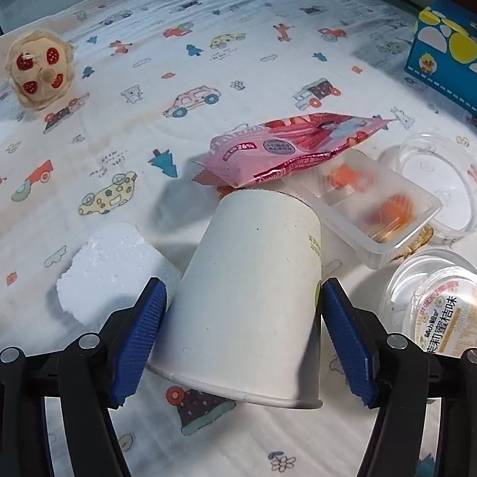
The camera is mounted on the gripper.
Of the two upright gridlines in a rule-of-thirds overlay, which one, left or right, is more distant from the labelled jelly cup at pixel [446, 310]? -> left
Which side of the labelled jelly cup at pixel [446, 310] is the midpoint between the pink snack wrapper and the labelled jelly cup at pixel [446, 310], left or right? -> left
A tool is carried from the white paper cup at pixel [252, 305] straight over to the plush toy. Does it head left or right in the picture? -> left
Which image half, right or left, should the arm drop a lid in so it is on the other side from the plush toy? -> right
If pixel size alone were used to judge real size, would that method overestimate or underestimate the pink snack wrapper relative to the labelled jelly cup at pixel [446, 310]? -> underestimate
